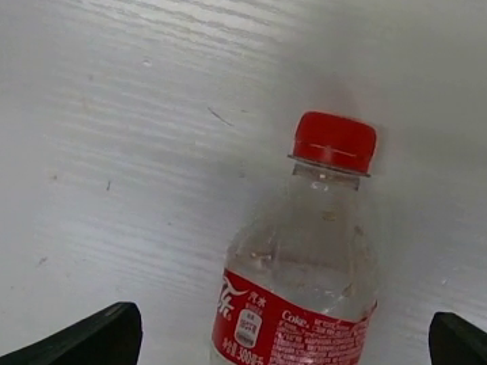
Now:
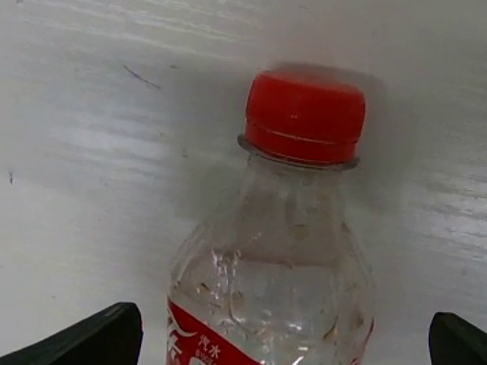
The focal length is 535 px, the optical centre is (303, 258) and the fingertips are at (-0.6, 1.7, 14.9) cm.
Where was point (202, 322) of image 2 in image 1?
[253, 282]
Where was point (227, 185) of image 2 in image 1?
[277, 191]
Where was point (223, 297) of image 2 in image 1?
[269, 264]
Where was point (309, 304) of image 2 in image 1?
[333, 269]
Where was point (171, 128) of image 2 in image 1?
[238, 155]
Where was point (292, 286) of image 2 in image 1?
[320, 256]
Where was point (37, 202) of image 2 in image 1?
[125, 207]
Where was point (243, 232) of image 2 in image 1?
[287, 217]
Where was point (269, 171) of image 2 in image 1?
[308, 178]
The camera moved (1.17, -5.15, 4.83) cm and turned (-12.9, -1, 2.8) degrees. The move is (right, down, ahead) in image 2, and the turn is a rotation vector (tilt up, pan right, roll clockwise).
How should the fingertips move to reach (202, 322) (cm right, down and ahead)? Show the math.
Same point in image 1: (253, 282)
Lens distortion: small
Corrected for the turn = (253, 282) rotated by (12.9, 1, -2.8) degrees = (260, 163)
Parallax in y = 163 - 322 = -159 px
Pixels from centre = 163 - 258 = -95 px
Depth = (focal length · move down - pixels from centre · move ahead) / parallax = (535 · (-5.15) - (-95) · 4.83) / (-159) = (-2755.25 - (-458.85)) / (-159) = -2296.4 / (-159) = 14.4 cm
Right of the camera = (x - centre x) · depth / focal length = (202 - 303) · 14.4 / 535 = -2.7 cm
Down from the camera = (y - centre y) · depth / focal length = (322 - 258) · 14.4 / 535 = 1.7 cm
Offset = (right, down, depth) - fingertips = (-2.7, 1.7, 14.4) - (-0.6, 1.7, 14.9) = (-2.1, 0.0, -0.5) cm
Would closing now pinch that exact spot? maybe
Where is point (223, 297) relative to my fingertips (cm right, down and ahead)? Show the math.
Same point in image 1: (269, 264)
Lens distortion: small
Corrected for the turn = (269, 264) rotated by (12.9, 1, -2.8) degrees = (275, 143)
Parallax in y = 143 - 297 = -154 px
Pixels from centre = 143 - 258 = -115 px
Depth = (focal length · move down - pixels from centre · move ahead) / parallax = (535 · (-5.15) - (-115) · 4.83) / (-154) = (-2755.25 - (-555.45)) / (-154) = -2199.8 / (-154) = 14.3 cm
Right of the camera = (x - centre x) · depth / focal length = (223 - 303) · 14.3 / 535 = -2.1 cm
Down from the camera = (y - centre y) · depth / focal length = (297 - 258) · 14.3 / 535 = 1.0 cm
Offset = (right, down, depth) - fingertips = (-2.1, 1.0, 14.3) - (-0.6, 1.7, 14.9) = (-1.5, -0.7, -0.6) cm
Would closing now pinch that exact spot? yes
